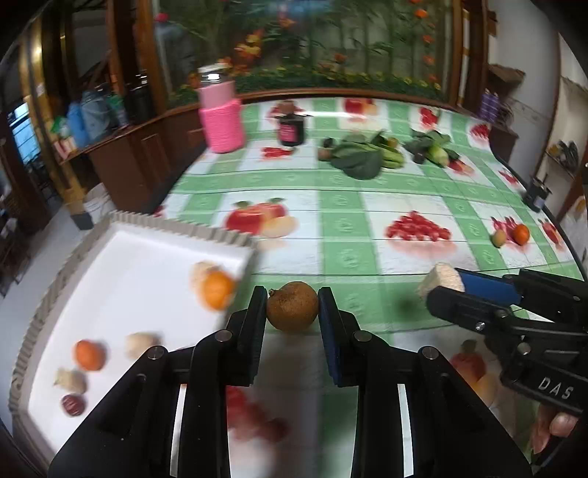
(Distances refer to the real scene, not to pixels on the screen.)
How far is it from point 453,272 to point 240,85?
1.31 meters

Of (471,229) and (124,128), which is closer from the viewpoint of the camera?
(471,229)

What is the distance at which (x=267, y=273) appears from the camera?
220mm

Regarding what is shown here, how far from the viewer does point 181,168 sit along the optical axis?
0.39 meters

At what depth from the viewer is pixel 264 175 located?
1.146 feet

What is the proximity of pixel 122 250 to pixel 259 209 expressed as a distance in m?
0.19

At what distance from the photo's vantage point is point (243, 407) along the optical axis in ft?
0.43

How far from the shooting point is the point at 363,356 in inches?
2.73

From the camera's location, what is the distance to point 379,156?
0.32 m

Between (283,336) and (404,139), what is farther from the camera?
(404,139)

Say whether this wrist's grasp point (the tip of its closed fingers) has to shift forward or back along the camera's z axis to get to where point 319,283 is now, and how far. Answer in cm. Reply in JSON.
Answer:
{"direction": "forward", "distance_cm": 7.8}

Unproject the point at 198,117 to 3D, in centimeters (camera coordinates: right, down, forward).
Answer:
(-53.2, -70.4, 108.8)

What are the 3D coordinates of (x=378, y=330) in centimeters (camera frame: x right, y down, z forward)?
(7.3, 7.6, 17.0)

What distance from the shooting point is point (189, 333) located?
169mm

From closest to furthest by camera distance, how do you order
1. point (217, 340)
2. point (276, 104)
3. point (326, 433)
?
point (217, 340) < point (326, 433) < point (276, 104)

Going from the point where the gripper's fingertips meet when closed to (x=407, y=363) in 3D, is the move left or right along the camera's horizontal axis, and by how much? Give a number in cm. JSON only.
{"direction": "right", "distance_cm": 4.2}

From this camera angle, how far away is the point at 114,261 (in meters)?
0.22

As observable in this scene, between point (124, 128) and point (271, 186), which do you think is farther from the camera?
point (124, 128)

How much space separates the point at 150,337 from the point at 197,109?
50.53 inches

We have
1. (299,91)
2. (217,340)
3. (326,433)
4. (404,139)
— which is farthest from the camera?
(299,91)

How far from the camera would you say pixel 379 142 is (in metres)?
0.36

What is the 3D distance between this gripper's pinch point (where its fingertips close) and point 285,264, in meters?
0.10

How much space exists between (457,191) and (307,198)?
0.871 feet

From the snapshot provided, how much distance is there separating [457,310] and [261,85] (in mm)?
1311

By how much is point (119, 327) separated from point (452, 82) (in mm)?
1732

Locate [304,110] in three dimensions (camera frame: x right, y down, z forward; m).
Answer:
(0.033, -0.325, 0.502)

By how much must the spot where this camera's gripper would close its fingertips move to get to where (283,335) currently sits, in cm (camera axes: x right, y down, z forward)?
(-0.6, 4.3, 4.3)
